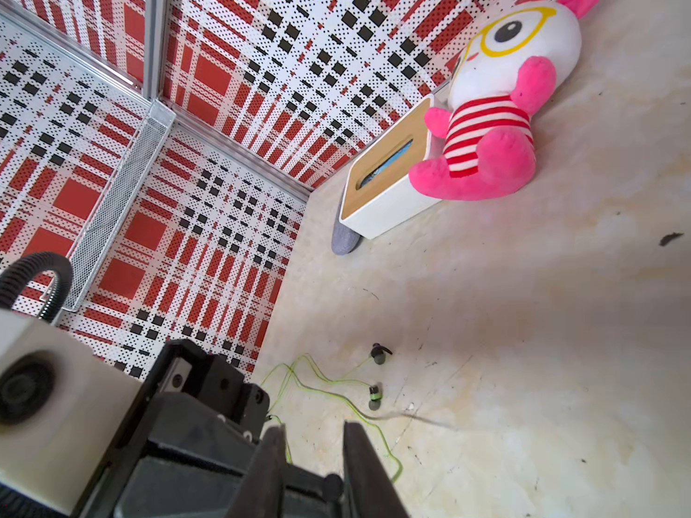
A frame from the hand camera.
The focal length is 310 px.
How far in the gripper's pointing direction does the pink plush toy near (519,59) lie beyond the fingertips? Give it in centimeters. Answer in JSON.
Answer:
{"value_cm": 26.9}
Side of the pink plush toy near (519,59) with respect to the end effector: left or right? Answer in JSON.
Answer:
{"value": "right"}
